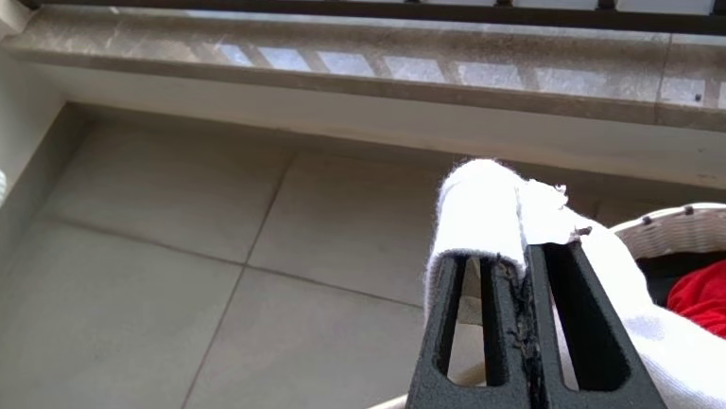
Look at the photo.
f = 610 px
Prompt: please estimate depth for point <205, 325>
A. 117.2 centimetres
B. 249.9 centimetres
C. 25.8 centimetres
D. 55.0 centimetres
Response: A

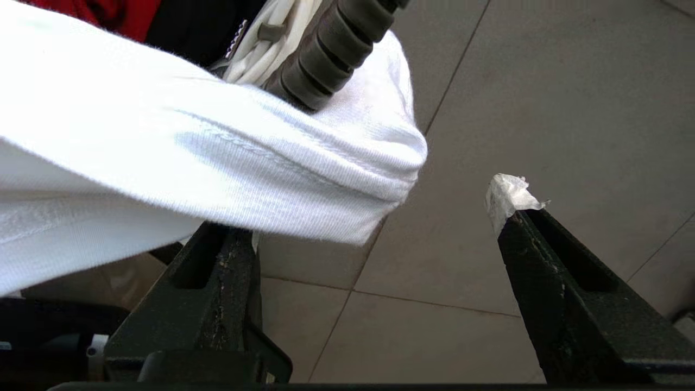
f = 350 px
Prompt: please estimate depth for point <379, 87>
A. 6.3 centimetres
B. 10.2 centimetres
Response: B

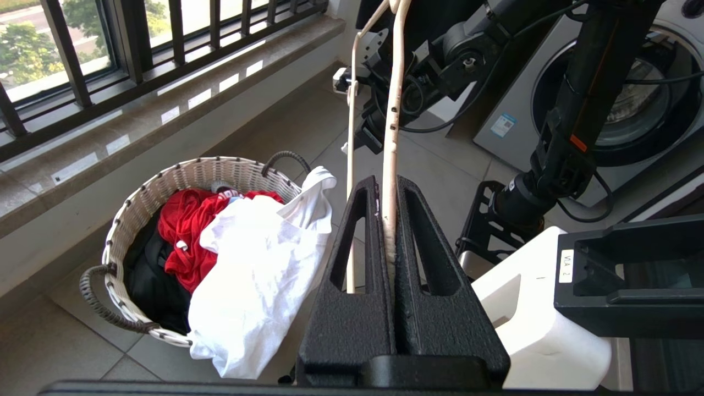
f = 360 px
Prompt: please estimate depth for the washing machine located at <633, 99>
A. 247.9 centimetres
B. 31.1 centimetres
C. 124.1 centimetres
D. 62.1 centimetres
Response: C

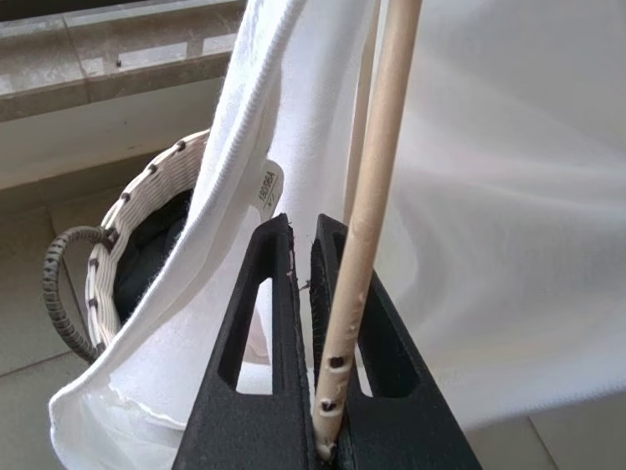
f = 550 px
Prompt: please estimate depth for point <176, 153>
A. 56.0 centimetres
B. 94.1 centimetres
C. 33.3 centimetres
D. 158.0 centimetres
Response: A

